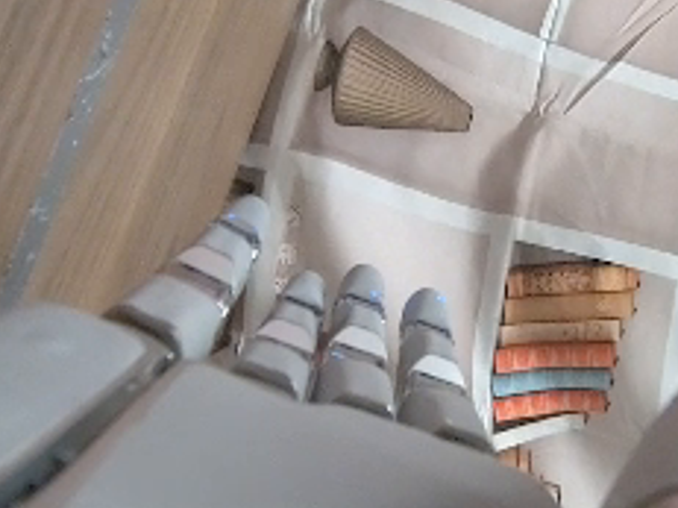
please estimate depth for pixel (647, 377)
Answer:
Estimated at 505 millimetres.
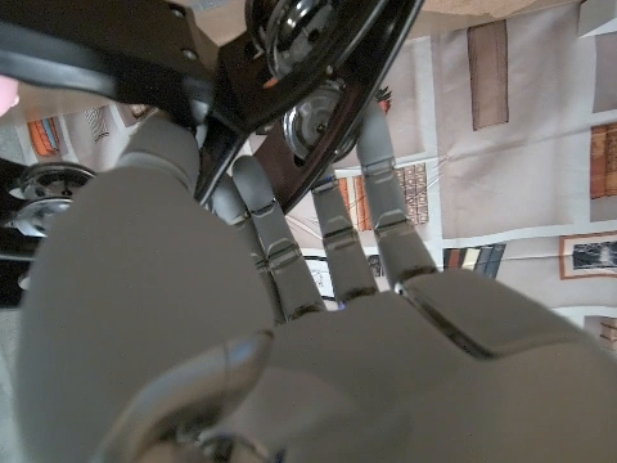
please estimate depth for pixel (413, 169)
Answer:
Estimated at 582 millimetres.
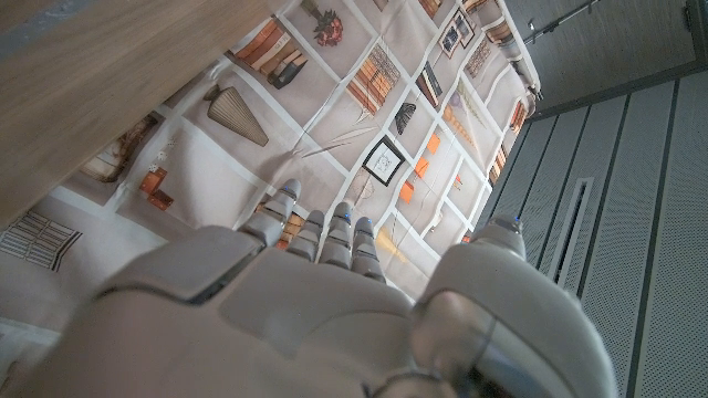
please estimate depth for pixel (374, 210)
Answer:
Estimated at 666 millimetres.
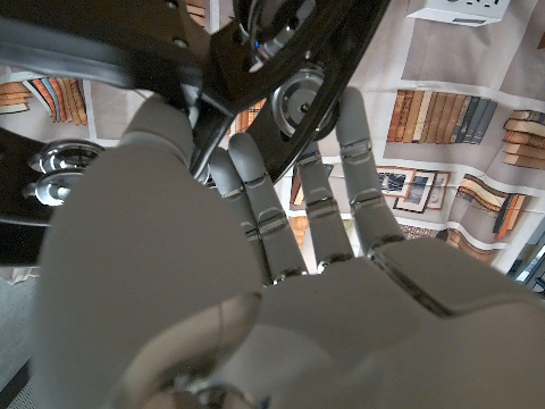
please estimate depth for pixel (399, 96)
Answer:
Estimated at 588 millimetres.
